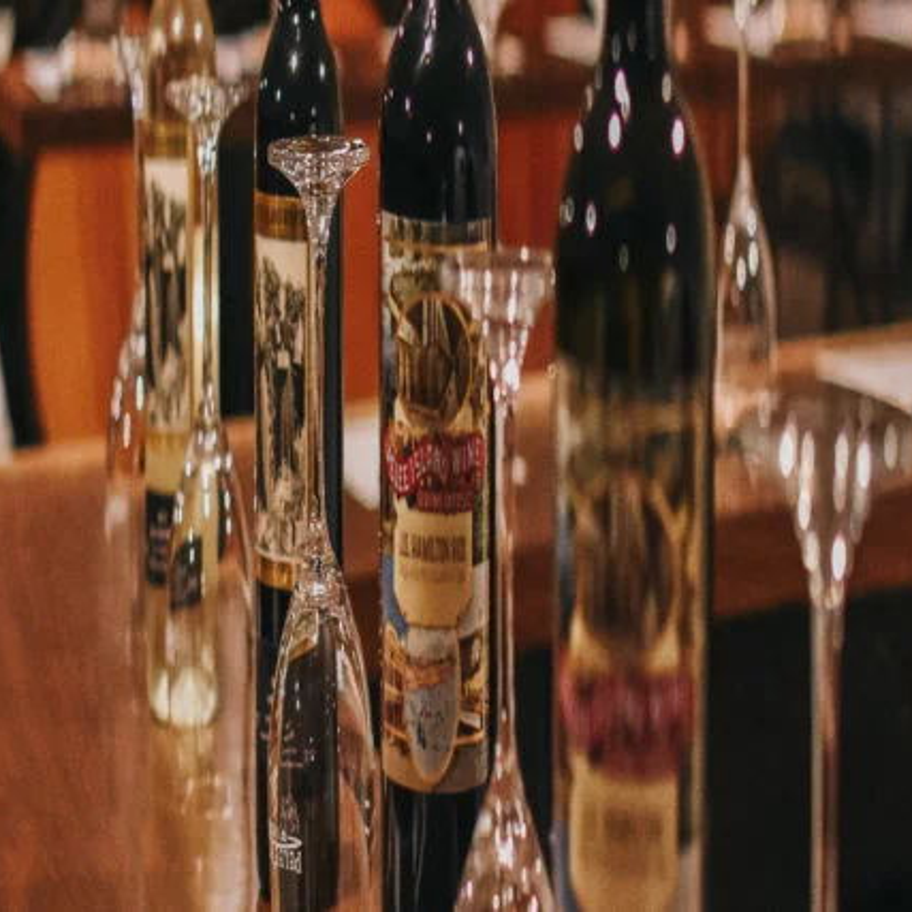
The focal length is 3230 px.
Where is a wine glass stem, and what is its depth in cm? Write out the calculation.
Location: (507, 575)
Endpoints: (502, 383), (502, 772)
Apparent size = 772 - 383 = 389 px
True size ≈ 10.3 cm
Distance from the camera = focal length * true size / apparent size = 3230 * 10.3 / 389 = 85.5 cm
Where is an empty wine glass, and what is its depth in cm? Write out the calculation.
Location: (212, 530)
Endpoints: (199, 75), (250, 851)
Apparent size = sqrt((250 - 199)^2 + (851 - 75)^2) = 778 px
True size ≈ 25.9 cm
Distance from the camera = focal length * true size / apparent size = 3230 * 25.9 / 778 = 107.5 cm
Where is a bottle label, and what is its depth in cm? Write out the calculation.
Location: (432, 513)
Endpoints: (428, 223), (441, 791)
Apparent size = sqrt((441 - 428)^2 + (791 - 223)^2) = 568 px
True size ≈ 16.5 cm
Distance from the camera = focal length * true size / apparent size = 3230 * 16.5 / 568 = 93.8 cm
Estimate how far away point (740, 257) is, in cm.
134.3
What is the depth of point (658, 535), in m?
0.861
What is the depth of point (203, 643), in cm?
108.1
